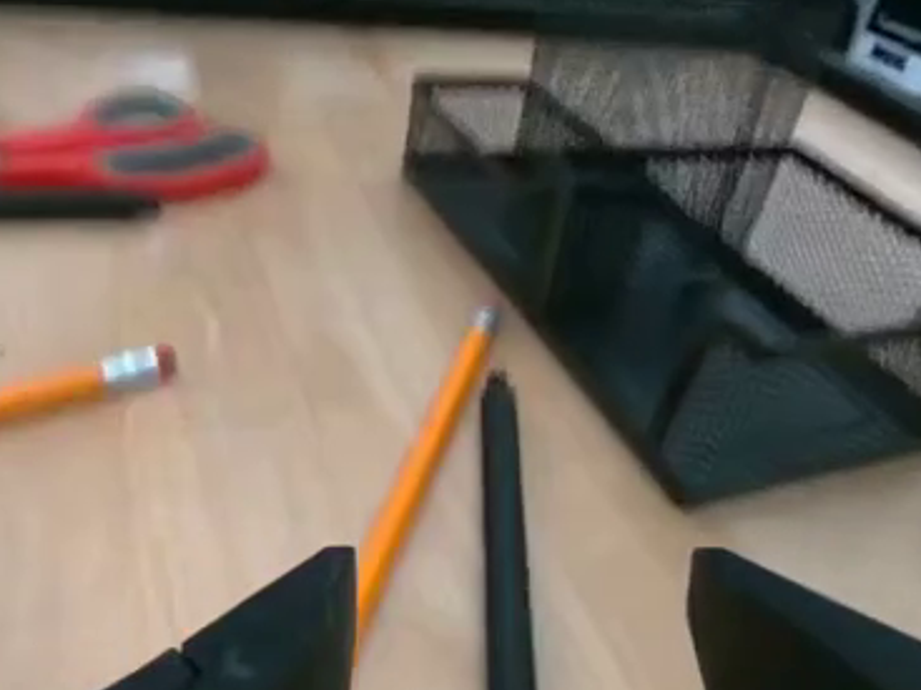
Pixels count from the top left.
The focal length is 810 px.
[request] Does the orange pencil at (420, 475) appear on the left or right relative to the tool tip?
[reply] left
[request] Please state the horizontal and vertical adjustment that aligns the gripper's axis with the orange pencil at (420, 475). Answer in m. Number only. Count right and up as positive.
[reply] -0.016, -0.024
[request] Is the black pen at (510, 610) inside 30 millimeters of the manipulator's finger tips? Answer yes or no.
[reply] No
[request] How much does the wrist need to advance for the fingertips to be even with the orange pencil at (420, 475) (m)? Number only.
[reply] 0.091
